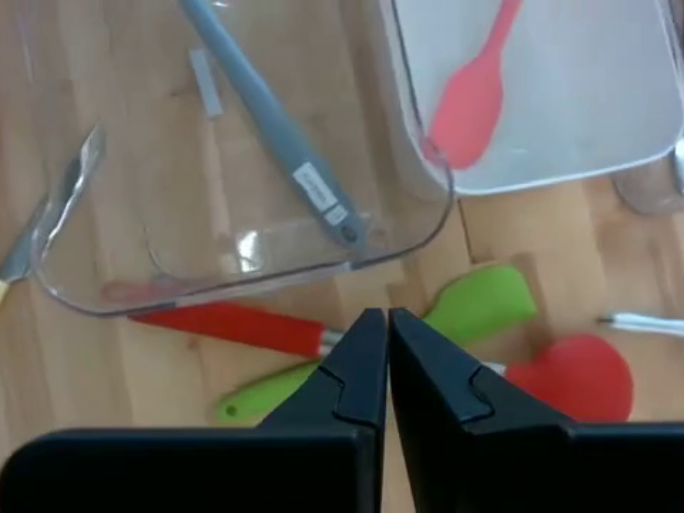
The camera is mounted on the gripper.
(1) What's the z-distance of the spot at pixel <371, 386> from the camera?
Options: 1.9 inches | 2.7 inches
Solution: 2.7 inches
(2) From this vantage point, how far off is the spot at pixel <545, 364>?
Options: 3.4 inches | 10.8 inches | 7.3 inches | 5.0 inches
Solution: 10.8 inches
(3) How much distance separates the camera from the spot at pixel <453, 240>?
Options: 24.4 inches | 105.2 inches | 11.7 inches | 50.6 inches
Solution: 11.7 inches
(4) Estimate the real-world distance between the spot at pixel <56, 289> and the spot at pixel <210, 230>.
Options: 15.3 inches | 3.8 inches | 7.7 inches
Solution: 3.8 inches
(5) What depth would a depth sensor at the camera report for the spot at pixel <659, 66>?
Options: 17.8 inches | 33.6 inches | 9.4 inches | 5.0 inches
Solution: 9.4 inches
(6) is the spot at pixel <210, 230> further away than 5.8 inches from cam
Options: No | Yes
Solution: Yes
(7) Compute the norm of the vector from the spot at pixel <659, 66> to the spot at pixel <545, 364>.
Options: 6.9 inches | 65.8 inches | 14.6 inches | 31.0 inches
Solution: 6.9 inches
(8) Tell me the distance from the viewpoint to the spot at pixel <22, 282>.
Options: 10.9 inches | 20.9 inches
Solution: 10.9 inches
